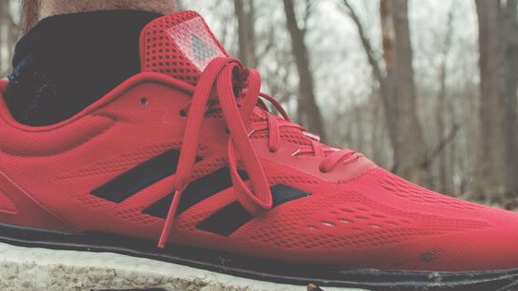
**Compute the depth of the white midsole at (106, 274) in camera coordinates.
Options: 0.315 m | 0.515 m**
0.315 m

